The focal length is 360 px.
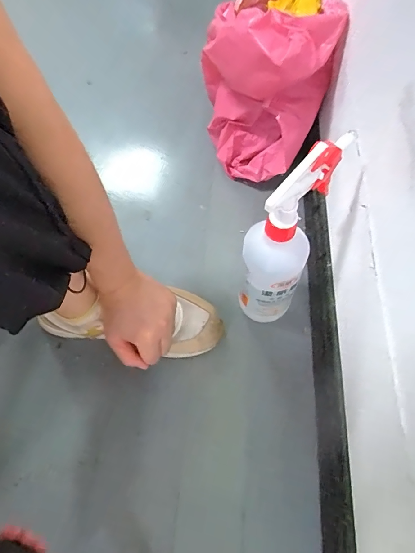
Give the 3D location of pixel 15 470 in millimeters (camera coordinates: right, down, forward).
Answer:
(-235, 238, 438)

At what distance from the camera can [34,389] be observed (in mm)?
475

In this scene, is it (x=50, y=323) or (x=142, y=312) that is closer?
(x=142, y=312)

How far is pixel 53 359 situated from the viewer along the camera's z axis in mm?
495

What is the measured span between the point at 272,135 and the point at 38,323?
1.486 feet

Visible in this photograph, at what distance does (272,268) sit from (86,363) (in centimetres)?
29.9

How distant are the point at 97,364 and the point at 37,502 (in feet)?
0.563

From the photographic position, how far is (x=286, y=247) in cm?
38.3

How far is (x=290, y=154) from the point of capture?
21.39 inches

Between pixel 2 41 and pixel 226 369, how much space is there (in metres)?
0.419

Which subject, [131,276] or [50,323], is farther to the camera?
[50,323]

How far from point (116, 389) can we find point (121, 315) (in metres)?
0.152

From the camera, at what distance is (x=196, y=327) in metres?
0.465

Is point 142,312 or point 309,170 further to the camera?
point 142,312

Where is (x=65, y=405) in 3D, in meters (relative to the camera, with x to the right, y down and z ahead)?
(-0.188, 0.171, 0.474)

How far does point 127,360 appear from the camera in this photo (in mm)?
418

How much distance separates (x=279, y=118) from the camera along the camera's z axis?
0.514 metres

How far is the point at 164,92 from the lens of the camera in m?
1.528

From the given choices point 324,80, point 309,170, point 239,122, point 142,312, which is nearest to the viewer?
point 309,170

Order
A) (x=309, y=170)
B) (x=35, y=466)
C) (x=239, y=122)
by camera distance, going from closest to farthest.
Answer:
(x=309, y=170) → (x=35, y=466) → (x=239, y=122)

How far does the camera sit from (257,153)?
1.962 ft

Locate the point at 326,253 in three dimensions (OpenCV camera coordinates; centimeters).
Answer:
(15.8, -3.0, 47.3)

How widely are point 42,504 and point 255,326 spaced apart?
339 mm
